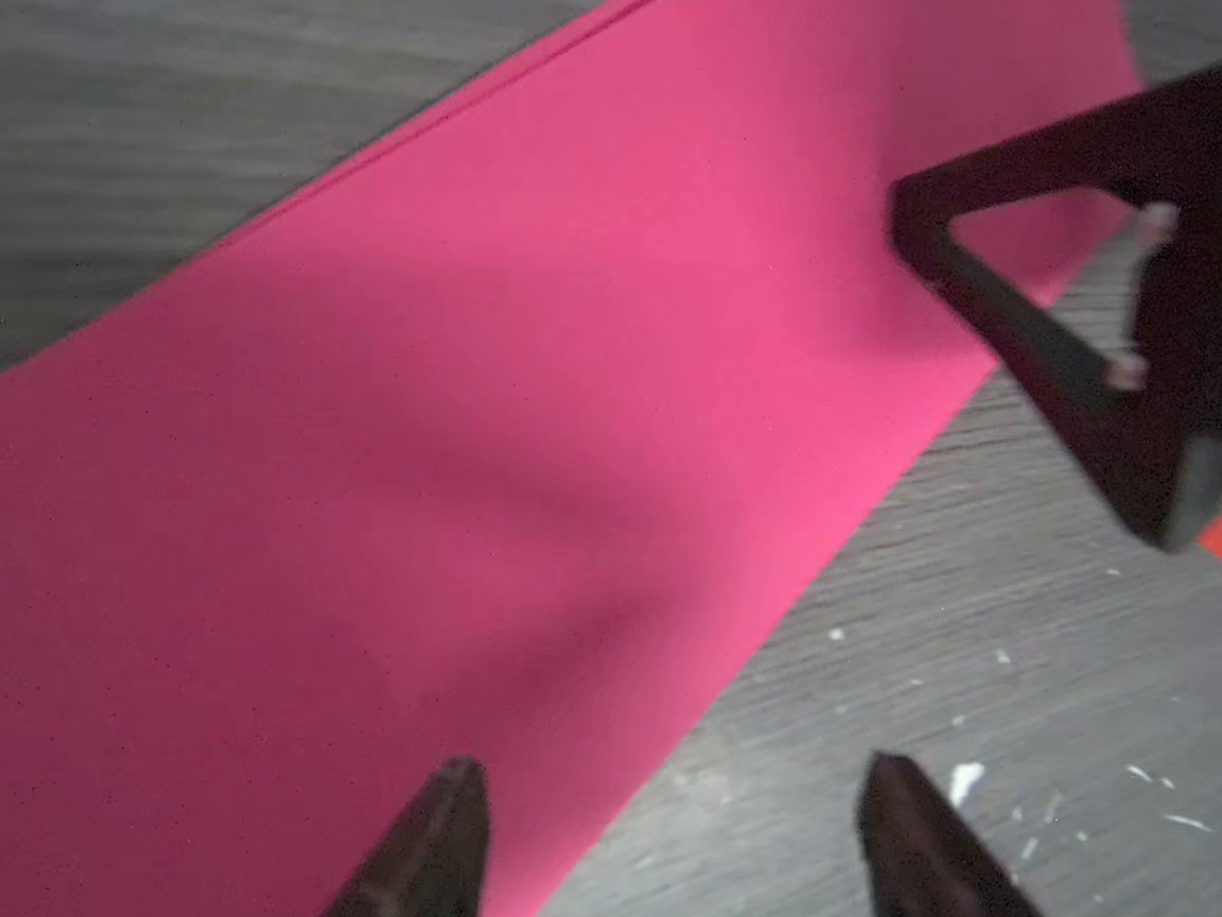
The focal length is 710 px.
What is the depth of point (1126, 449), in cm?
10.5
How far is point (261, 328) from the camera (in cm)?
10.1
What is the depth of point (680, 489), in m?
0.130
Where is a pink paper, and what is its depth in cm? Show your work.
Pixel: (428, 490)
Endpoints: (256, 221), (615, 815)
Size in the image = sqrt((615 - 256)^2 + (815 - 221)^2) = 694 px
True size: about 10.5 cm
Distance = focal length * true size / size in the image = 710 * 10.5 / 694 = 10.7 cm
